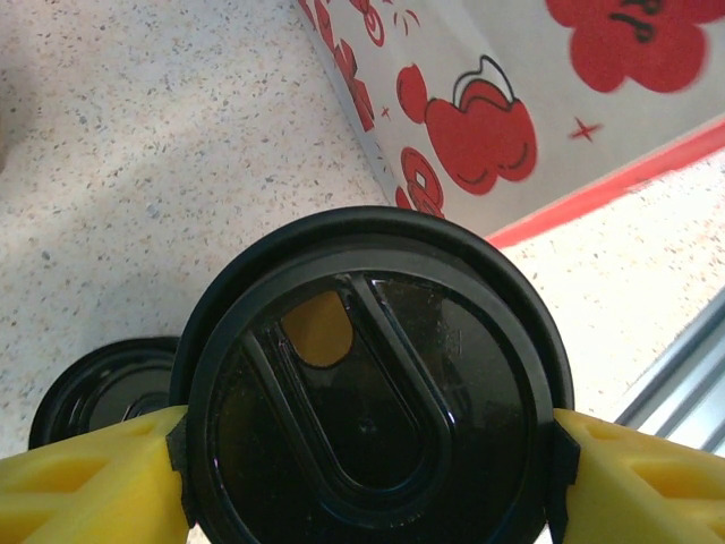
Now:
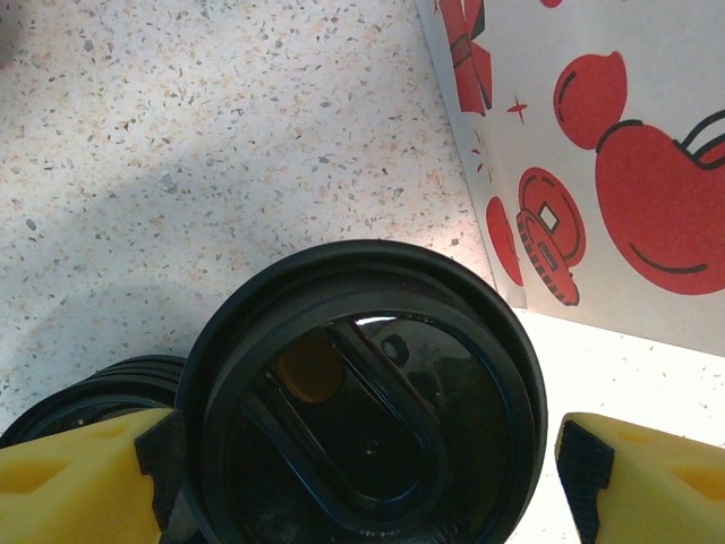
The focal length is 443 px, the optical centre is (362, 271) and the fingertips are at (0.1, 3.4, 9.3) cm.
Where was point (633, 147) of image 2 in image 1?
[437, 114]
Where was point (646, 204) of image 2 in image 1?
[454, 147]
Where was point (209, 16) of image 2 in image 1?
[171, 89]
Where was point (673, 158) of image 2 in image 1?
[453, 113]
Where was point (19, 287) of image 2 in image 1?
[39, 305]
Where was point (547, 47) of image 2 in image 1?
[386, 70]
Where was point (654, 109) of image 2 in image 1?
[437, 89]
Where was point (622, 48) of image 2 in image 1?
[414, 60]
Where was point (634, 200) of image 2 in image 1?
[449, 146]
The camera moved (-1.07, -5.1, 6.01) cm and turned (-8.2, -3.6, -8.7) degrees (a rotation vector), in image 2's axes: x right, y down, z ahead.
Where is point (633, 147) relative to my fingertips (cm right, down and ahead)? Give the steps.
In image 1: (437, 114)
Lens distortion: small
Corrected for the turn = (437, 114) rotated by (8.2, 3.6, 8.7) degrees = (502, 52)
Parallax in x = 502 - 633 = -131 px
Pixels from centre = 502 - 362 = 140 px
Depth = (focal length * move right - pixels from centre * move ahead) / parallax = (443 * (-1.07) - 140 * 6.01) / (-131) = (-474.01 - 841.4) / (-131) = -1315.41 / (-131) = 10.0 cm
Right of the camera = (x - centre x) * depth / focal length = (633 - 362) * 10.0 / 443 = 6.1 cm
Down from the camera = (y - centre y) * depth / focal length = (147 - 271) * 10.0 / 443 = -2.8 cm
Offset = (right, down, depth) - fingertips = (6.1, -2.8, 10.0) - (0.1, 3.4, 9.3) = (6.0, -6.2, 0.7) cm
Would closing now pinch that exact spot? no
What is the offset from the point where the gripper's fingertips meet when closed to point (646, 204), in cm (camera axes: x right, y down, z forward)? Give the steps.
In image 1: (454, 147)
Lens distortion: small
Corrected for the turn = (454, 147) rotated by (8.2, 3.6, 8.7) degrees = (513, 92)
Parallax in x = 513 - 646 = -133 px
Pixels from centre = 513 - 362 = 151 px
Depth = (focal length * move right - pixels from centre * move ahead) / parallax = (443 * (-1.07) - 151 * 6.01) / (-133) = (-474.01 - 907.51) / (-133) = -1381.52 / (-133) = 10.4 cm
Right of the camera = (x - centre x) * depth / focal length = (646 - 362) * 10.4 / 443 = 6.7 cm
Down from the camera = (y - centre y) * depth / focal length = (204 - 271) * 10.4 / 443 = -1.6 cm
Offset = (right, down, depth) - fingertips = (6.7, -1.6, 10.4) - (0.1, 3.4, 9.3) = (6.6, -5.0, 1.1) cm
Would closing now pinch that exact spot? no
